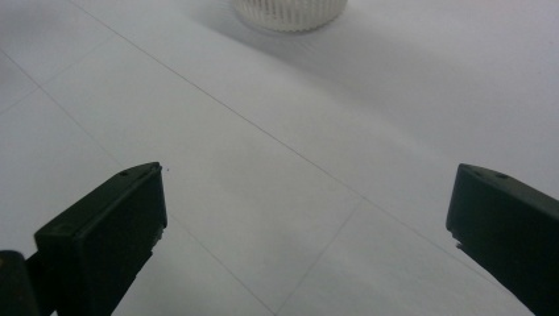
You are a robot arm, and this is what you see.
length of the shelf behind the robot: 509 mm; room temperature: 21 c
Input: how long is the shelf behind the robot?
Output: 509 mm
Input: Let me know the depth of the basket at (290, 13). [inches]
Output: roughly 10.1 inches
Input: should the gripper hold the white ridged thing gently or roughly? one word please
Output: gently
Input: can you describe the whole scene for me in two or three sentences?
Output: the view looks down at a whitish surface crossed by thin straight lines. two dark gripper fingers come in from the left and right sides, with nothing held between them. at the top edge there's the lower part of a white, round object with a ridged or slotted side, casting a soft shadow.
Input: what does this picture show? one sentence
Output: a robot gripper's two dark fingers over a pale surface marked with thin lines, with part of a white ridged object at the top.
